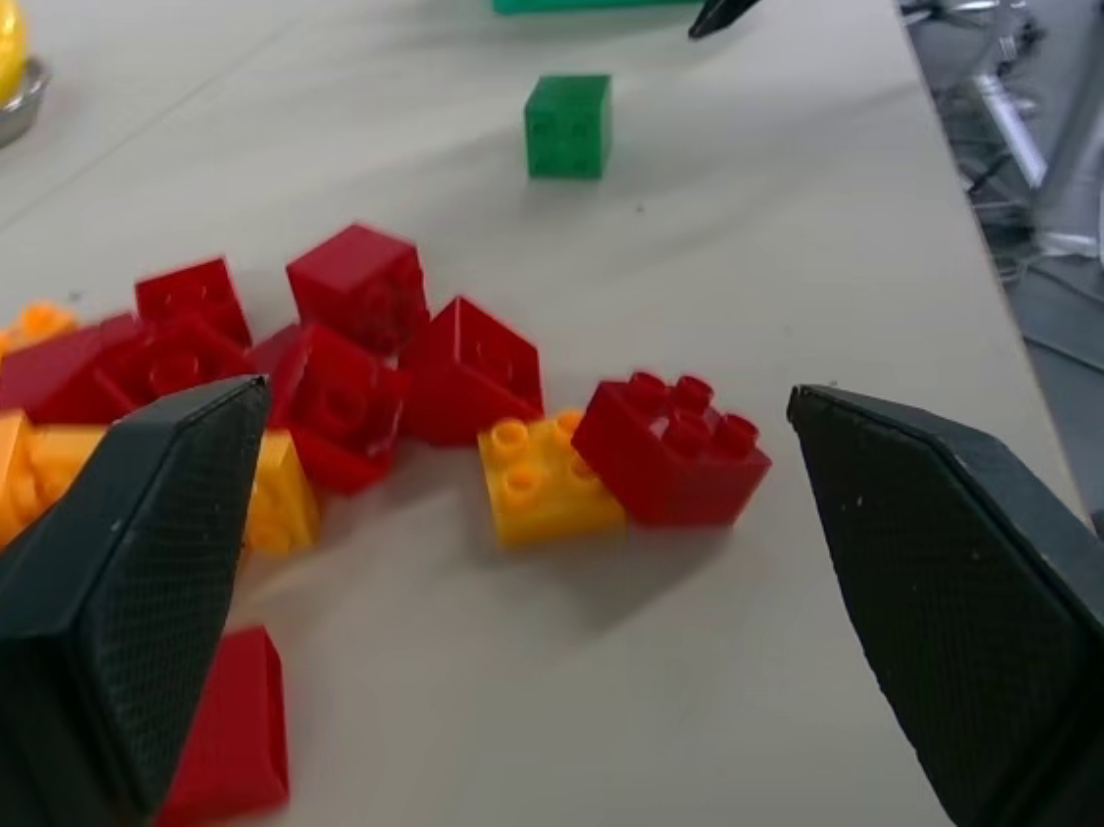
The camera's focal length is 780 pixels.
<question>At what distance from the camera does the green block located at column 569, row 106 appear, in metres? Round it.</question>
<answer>0.32</answer>
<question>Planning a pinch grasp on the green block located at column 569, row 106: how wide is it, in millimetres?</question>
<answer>35</answer>
